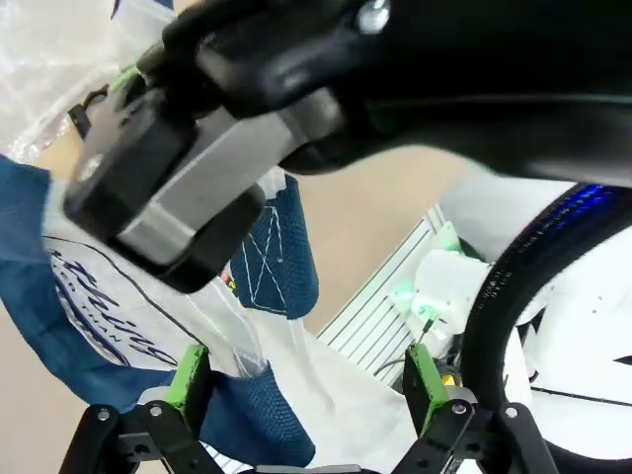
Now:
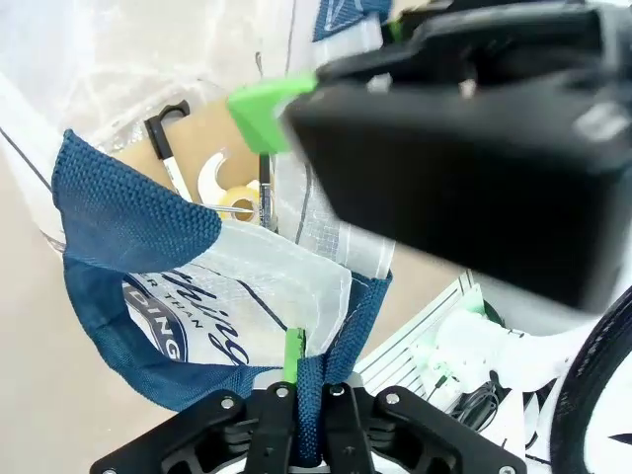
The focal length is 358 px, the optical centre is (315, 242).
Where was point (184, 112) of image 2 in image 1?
[107, 94]
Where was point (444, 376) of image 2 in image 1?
[430, 320]
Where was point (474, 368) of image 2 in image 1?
[459, 308]
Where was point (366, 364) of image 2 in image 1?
[344, 322]
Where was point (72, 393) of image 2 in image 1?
[52, 400]
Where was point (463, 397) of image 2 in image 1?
[455, 338]
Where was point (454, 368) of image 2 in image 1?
[439, 310]
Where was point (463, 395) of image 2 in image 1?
[455, 336]
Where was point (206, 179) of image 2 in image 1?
hidden
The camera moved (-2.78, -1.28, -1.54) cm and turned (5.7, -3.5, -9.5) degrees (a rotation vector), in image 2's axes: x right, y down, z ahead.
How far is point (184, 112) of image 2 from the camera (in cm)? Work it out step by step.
Same point in image 1: (107, 94)
Lens distortion: too large to triangulate
Depth ~ 31.8 cm
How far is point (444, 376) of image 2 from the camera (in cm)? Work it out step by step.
Same point in image 1: (430, 320)
Lens distortion: too large to triangulate
Depth ~ 69.9 cm
